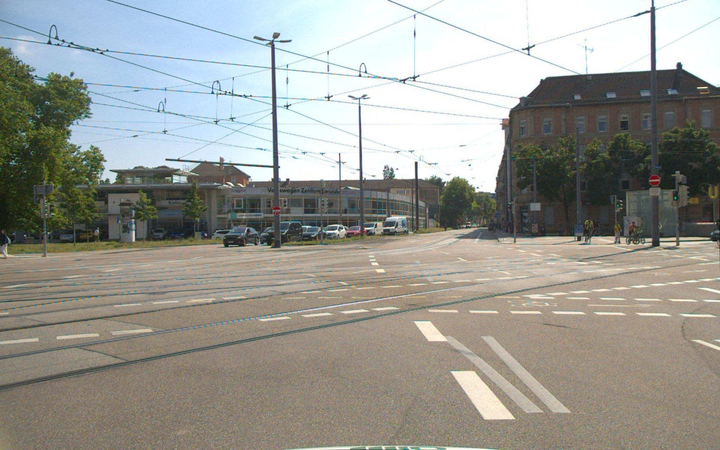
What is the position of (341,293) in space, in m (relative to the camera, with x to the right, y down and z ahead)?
(-0.51, 1.45, 12.67)

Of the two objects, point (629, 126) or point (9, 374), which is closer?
point (9, 374)

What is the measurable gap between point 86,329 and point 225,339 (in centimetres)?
245

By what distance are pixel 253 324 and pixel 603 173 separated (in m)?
68.8

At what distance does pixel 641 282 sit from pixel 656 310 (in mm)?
4676

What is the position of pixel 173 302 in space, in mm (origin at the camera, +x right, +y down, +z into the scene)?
(-3757, 1512, 11835)

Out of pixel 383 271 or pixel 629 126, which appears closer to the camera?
pixel 383 271

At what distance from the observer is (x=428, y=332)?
8.27 m

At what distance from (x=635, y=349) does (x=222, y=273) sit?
14383mm

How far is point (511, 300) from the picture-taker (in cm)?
1134

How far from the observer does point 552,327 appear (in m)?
8.60

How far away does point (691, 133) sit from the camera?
63.6 metres

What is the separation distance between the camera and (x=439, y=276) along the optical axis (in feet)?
55.5

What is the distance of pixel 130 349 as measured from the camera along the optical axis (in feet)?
23.7

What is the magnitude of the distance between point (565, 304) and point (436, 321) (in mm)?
3106

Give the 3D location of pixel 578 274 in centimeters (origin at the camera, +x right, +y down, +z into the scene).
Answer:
(581, 138, 1660)

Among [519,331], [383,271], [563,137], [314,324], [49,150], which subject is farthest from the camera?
[563,137]

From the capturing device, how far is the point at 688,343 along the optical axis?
768cm

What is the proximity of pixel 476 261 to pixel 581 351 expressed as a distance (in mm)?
16391

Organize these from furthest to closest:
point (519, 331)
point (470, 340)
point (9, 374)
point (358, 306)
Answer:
point (358, 306)
point (519, 331)
point (470, 340)
point (9, 374)

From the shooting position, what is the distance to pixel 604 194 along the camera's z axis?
6799cm

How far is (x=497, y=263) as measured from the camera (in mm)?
22051

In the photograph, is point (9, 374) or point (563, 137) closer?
point (9, 374)
